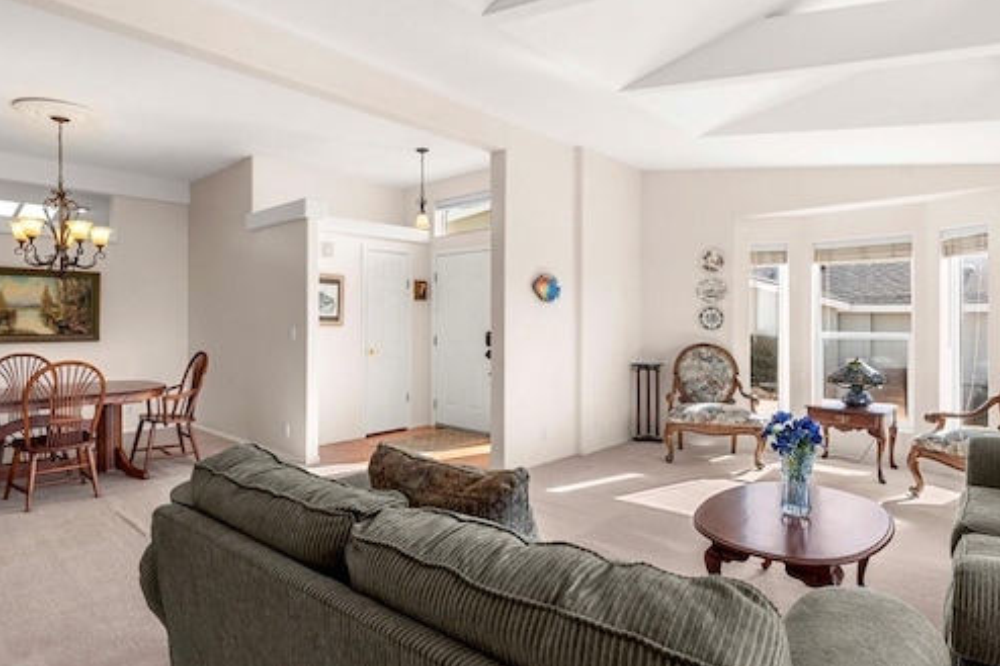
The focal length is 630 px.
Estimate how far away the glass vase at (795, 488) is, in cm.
267.0
